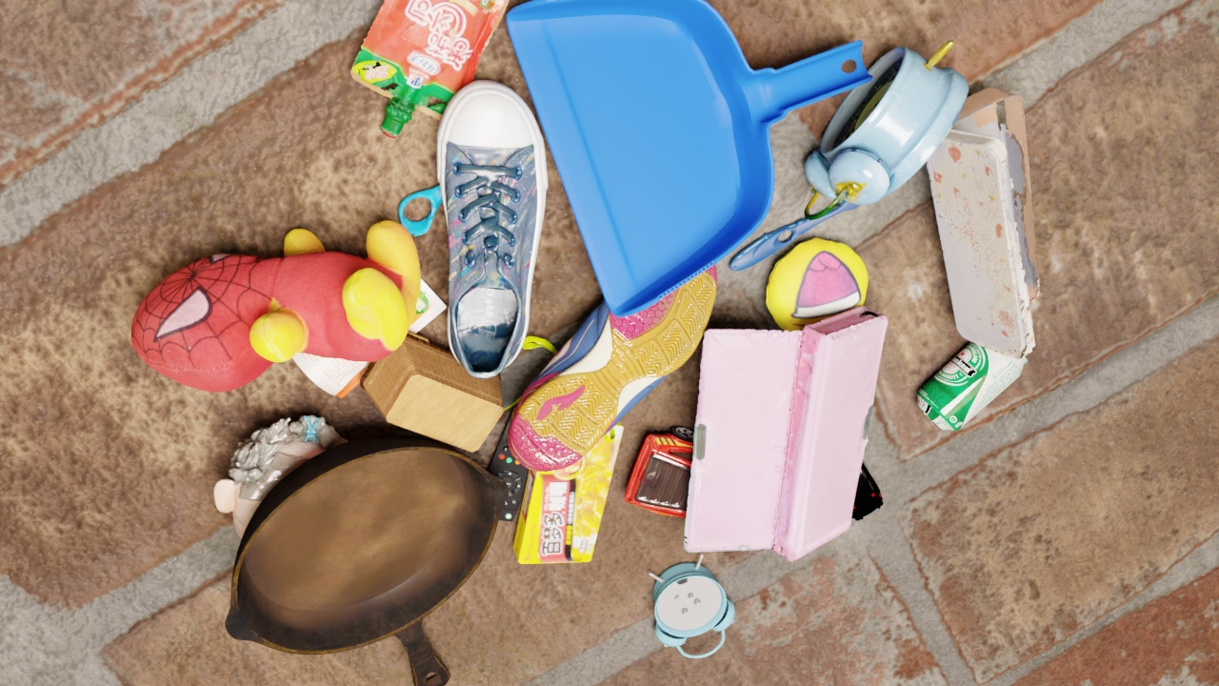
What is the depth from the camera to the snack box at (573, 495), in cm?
82.2
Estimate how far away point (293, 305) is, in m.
0.608
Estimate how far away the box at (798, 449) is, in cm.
77.4
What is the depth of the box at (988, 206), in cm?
75.3
